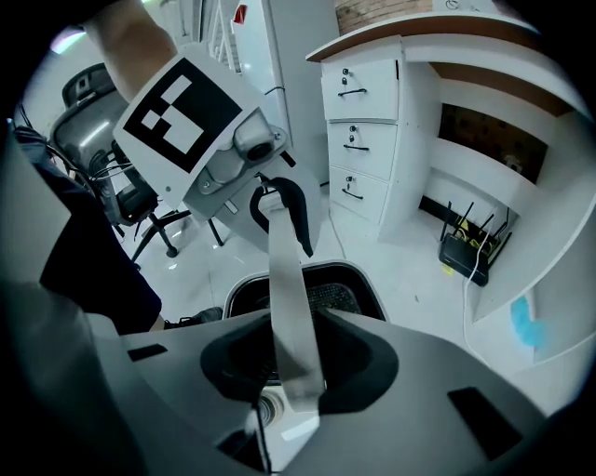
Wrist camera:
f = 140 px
Is the point at x=378, y=167 in excess of 8 in from the lens? Answer yes or no.
yes
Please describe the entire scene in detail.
The view is a wide-angle image of an indoor room with a pale, glossy floor, in which grey gripper parts and a strip-like object appear above a dark container. A white desk with drawers stands on the right with a black device with several antennas beneath it, while a black office chair is on the left. A person's arm is visible near a panel bearing a black-and-white square marker.
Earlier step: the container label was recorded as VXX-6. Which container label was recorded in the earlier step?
The container label recorded was VXX-6.
Of the two, the point at x=330, y=171 and the point at x=237, y=238, which one is farther back?
the point at x=237, y=238
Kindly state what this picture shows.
The picture shows a gripper device with a black-and-white marker and a pale strip over a dark container, in a room with a white desk and an office chair.
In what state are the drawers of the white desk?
They are shut.
Which is more close to camera, the drawer cabinet located at x=364, y=139 or the point at x=277, y=159?
the point at x=277, y=159
What's the distance to the point at x=175, y=219 from the camera position?
about 33.7 in
